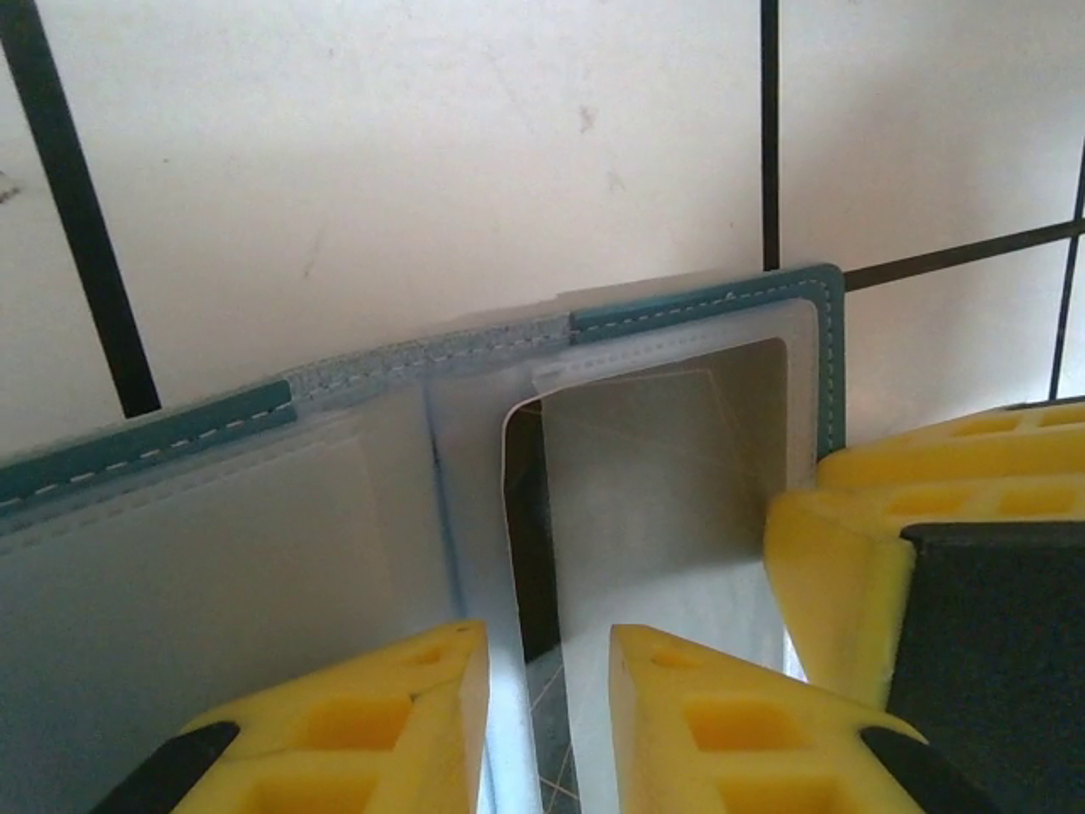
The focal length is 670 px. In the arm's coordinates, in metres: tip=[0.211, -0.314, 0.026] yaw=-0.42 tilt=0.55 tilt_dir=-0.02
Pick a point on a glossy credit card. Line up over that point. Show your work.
Glossy credit card: pixel (653, 509)
Going straight down, the gripper lands at: (515, 619)
Error right in the image ~ 0.026 m
Error up in the image ~ 0.013 m
Image right, in the arm's axes = (cos(yaw), sin(yaw)) = (cos(-0.42), sin(-0.42)) = (0.913, -0.408)
Image up, in the arm's axes = (-sin(yaw), cos(yaw)) = (0.408, 0.913)
Move = error right * image right + error up * image up = 0.026 * (0.913, -0.408) + 0.013 * (0.408, 0.913) = (0.029, 0.001) m
New position = tip + move = (0.211, -0.314) + (0.029, 0.001) = (0.240, -0.313) m
Length of the move = sqrt(0.029**2 + 0.001**2) = 0.029 m
Lined up to begin with (within 0.02 m)? 0.029 >= 0.02, so no
